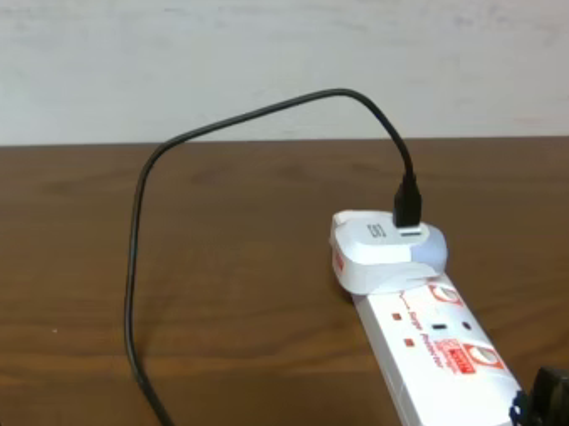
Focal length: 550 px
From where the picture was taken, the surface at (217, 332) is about 13.4 in away.
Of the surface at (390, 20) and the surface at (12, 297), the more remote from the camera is the surface at (390, 20).
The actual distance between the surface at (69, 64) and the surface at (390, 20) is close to 13.0 in.
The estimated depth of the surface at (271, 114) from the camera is 23.9 in.
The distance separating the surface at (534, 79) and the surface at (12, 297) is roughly 22.4 in.
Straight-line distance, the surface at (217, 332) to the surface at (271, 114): 12.8 in.
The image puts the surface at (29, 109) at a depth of 22.1 in.
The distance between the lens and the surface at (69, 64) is 21.4 in.
